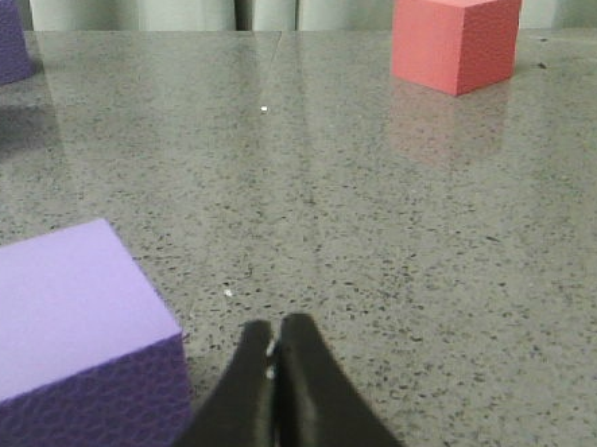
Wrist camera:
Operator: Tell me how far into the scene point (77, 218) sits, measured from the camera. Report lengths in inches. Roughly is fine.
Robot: Around 12 in.
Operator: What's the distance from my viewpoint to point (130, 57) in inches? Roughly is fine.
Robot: It's roughly 21 in from the lens.
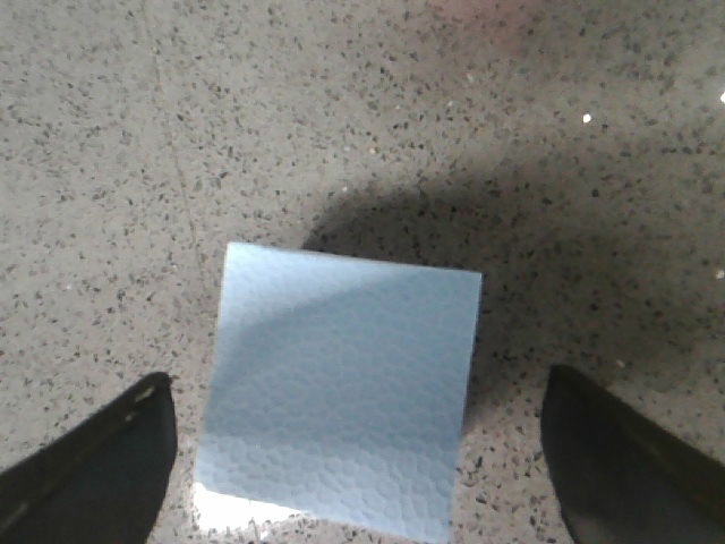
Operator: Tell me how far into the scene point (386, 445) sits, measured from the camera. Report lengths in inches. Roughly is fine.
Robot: Around 5 in.
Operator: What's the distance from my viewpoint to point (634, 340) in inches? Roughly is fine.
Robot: It's roughly 7 in from the lens.
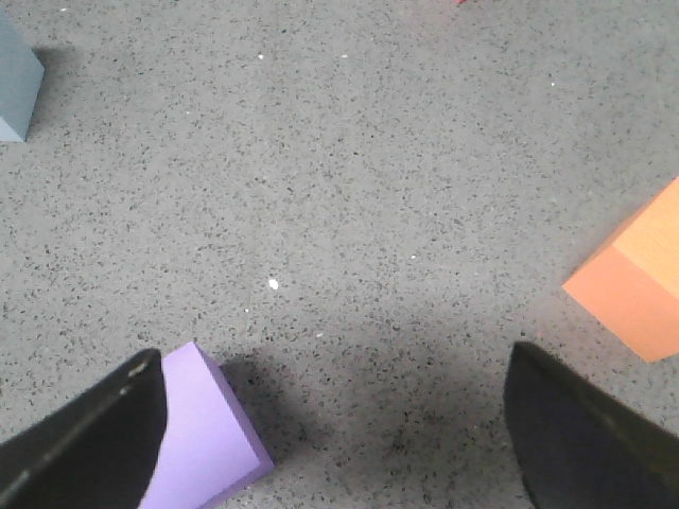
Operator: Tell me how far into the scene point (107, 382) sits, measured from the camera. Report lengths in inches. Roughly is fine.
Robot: Around 4 in.
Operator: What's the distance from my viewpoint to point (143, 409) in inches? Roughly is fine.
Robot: It's roughly 4 in from the lens.
